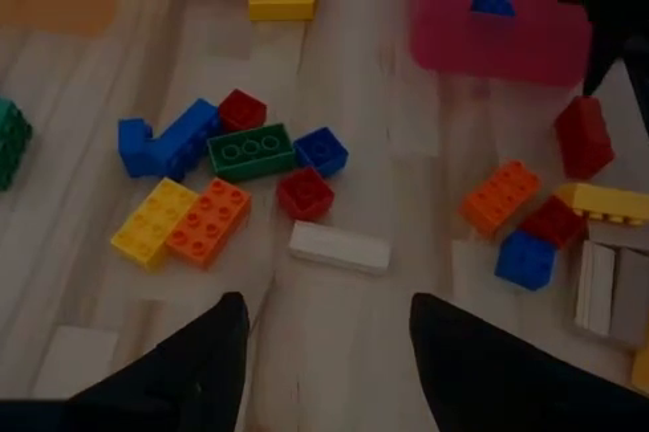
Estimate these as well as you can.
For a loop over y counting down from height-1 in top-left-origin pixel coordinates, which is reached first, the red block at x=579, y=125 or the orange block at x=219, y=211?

the orange block

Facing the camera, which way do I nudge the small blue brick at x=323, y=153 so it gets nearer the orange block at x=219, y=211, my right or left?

right

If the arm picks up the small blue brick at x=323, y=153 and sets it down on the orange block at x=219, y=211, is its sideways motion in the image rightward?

no

